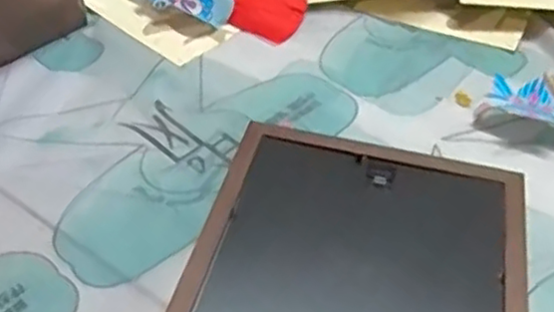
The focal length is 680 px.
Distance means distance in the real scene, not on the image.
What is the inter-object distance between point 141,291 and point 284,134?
5.92 inches

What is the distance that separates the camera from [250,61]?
65.7cm

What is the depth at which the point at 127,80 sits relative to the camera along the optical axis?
0.626 metres

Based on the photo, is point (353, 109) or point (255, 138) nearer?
point (255, 138)

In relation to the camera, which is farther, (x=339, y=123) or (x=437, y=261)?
(x=339, y=123)

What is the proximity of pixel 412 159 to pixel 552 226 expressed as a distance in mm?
119

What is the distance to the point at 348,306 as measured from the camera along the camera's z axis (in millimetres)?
406

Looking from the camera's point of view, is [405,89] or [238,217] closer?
[238,217]

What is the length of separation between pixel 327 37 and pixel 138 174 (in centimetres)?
26.0

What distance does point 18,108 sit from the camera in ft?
1.947

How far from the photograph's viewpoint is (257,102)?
61.3 centimetres

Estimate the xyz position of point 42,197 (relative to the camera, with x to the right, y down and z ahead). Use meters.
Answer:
(-0.179, 0.032, 0.517)

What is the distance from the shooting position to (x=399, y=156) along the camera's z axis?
19.63 inches

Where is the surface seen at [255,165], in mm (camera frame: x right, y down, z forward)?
(-15, 7, 481)

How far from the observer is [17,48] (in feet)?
2.101

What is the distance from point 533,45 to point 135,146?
41.4cm

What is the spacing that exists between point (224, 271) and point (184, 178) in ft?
0.468

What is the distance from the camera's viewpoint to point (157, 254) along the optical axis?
0.480 m

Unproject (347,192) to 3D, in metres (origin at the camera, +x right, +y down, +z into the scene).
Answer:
(0.048, 0.025, 0.468)

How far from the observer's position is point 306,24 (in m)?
0.704

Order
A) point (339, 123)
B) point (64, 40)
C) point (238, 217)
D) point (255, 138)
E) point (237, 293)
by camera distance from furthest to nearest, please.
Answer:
point (64, 40)
point (339, 123)
point (255, 138)
point (238, 217)
point (237, 293)

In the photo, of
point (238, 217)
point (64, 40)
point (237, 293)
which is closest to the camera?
point (237, 293)

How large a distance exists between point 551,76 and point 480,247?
28.9 cm
